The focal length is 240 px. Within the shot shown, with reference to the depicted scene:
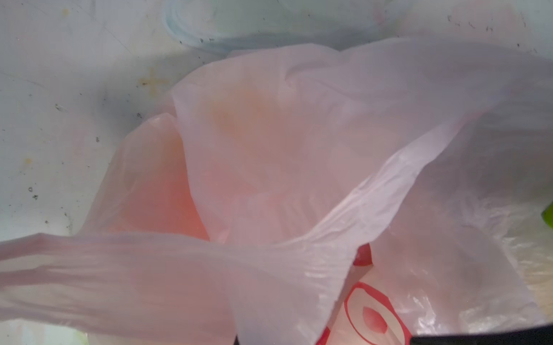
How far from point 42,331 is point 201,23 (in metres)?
0.28

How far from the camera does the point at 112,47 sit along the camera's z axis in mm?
200

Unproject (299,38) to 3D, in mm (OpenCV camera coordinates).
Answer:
(20, -120, 254)

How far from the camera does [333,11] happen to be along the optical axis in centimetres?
27.0

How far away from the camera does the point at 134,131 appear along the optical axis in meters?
0.20

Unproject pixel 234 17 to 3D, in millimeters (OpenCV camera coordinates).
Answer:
(-42, -134, 237)

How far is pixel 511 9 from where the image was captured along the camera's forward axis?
350 millimetres

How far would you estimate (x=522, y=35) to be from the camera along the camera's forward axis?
0.35 meters

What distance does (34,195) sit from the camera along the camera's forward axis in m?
0.17

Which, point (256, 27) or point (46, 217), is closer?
point (46, 217)

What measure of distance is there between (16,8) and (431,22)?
0.40 m

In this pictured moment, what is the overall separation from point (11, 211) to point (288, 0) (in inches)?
11.67

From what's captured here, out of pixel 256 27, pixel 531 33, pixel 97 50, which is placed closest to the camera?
pixel 97 50

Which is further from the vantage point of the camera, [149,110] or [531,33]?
[531,33]

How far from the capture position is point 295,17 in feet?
0.84

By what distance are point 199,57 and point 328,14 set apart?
13.8 centimetres

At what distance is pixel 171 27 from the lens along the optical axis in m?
0.22

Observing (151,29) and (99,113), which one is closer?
(99,113)

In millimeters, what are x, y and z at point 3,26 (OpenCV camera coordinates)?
(-214, -107, 177)

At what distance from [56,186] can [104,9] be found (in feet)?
0.47

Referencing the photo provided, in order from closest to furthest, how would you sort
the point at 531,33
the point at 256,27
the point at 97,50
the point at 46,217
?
the point at 46,217 < the point at 97,50 < the point at 256,27 < the point at 531,33

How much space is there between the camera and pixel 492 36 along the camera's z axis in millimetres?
336

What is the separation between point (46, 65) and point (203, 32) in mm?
130
